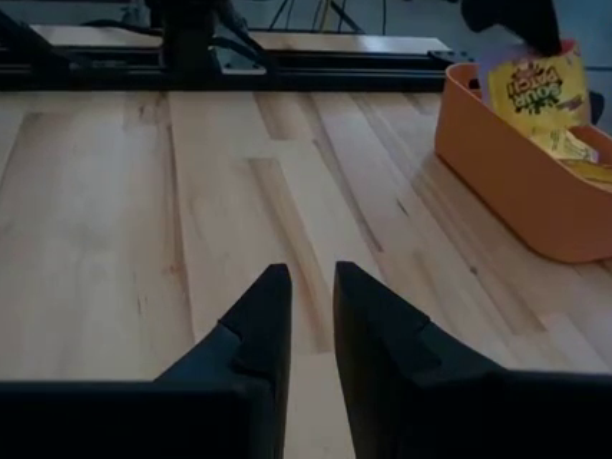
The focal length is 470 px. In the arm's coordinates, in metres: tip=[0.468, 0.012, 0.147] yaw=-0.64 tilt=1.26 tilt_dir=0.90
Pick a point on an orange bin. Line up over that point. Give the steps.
Orange bin: at (582, 223)
Going straight down, the gripper lands: below the picture
Gap right in the picture ≈ 0.228 m
Gap up in the picture ≈ 0.170 m
Picture right, in the arm's axes = (cos(yaw), sin(yaw)) = (cos(-0.64), sin(-0.64)) = (0.802, -0.597)
Picture up, in the arm's axes = (-sin(yaw), cos(yaw)) = (0.597, 0.802)
Move = gap right × picture right + gap up × picture up = 0.228 × (0.802, -0.597) + 0.170 × (0.597, 0.802) = (0.284, 0.000) m
Goal = tip + move = (0.468, 0.012) + (0.284, 0.000) = (0.752, 0.012) m
Length of the move = √(0.284² + 0.000²) = 0.284 m
Lined up before moving (within 0.02 m)? 0.284 ≥ 0.02, so no
